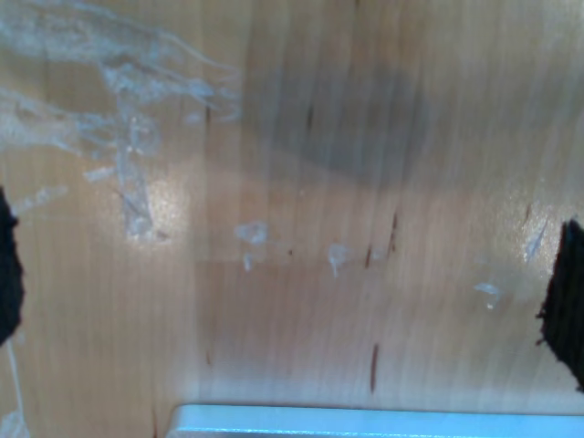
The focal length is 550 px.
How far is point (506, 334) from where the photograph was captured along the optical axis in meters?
0.13

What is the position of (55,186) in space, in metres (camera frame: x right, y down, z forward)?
(-0.049, -0.006, 0.113)

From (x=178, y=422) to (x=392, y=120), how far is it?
0.298ft

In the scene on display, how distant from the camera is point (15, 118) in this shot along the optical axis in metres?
0.11

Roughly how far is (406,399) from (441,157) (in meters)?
0.07

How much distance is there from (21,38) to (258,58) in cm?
4.2

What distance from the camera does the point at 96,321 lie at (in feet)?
0.42

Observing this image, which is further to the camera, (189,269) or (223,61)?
(189,269)

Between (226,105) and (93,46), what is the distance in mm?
25

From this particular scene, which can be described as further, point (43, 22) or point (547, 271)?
point (547, 271)

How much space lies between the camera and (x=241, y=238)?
119 mm

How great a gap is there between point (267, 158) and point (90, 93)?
0.04 m

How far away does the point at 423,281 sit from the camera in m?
0.12

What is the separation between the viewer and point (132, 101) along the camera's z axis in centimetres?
10.5

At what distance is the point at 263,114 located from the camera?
0.10 meters

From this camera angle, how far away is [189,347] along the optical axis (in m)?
0.13

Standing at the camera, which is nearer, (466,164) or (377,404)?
(466,164)

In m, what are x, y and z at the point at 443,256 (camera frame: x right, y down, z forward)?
(0.031, 0.009, 0.120)

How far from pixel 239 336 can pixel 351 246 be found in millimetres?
35

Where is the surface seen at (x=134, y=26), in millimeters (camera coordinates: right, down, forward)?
(-29, -33, 98)

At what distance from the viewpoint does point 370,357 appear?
134 millimetres
